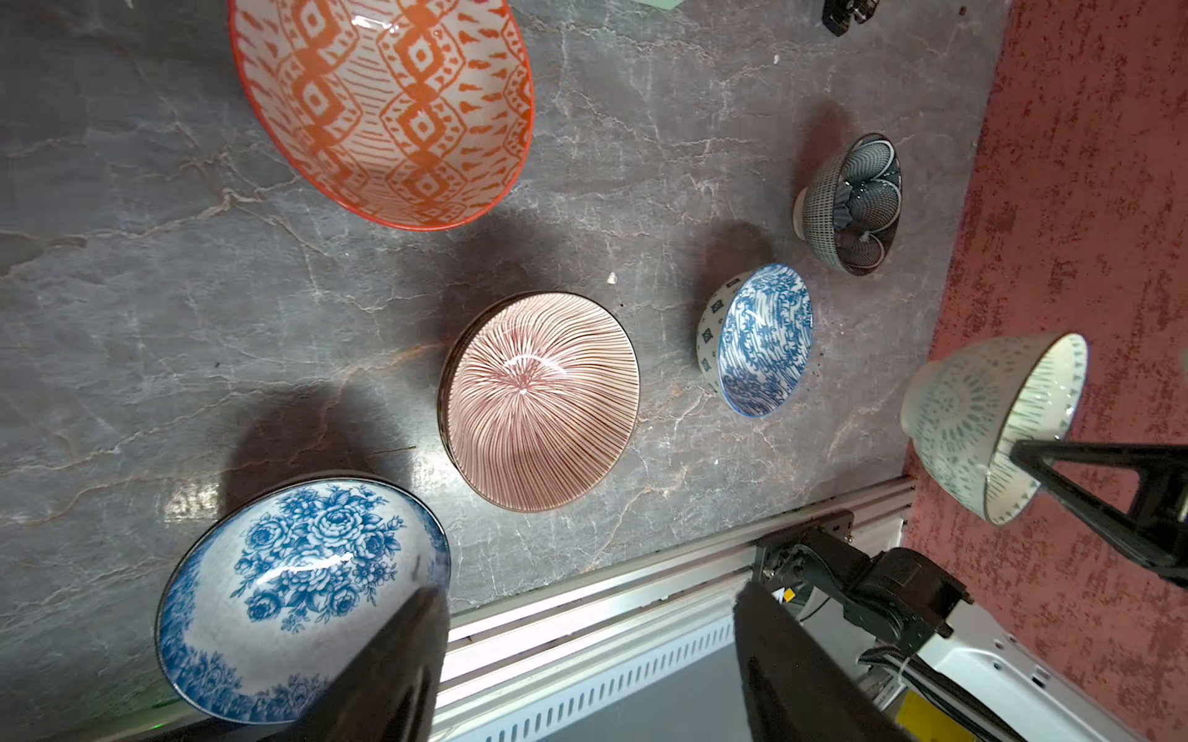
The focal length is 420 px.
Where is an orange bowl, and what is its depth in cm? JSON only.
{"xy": [390, 88], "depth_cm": 21.4}
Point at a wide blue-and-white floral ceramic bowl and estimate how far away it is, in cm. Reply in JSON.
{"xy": [757, 318], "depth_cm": 38.5}
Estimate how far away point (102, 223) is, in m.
0.177
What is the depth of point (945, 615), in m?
0.380
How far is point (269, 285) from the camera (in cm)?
21.0
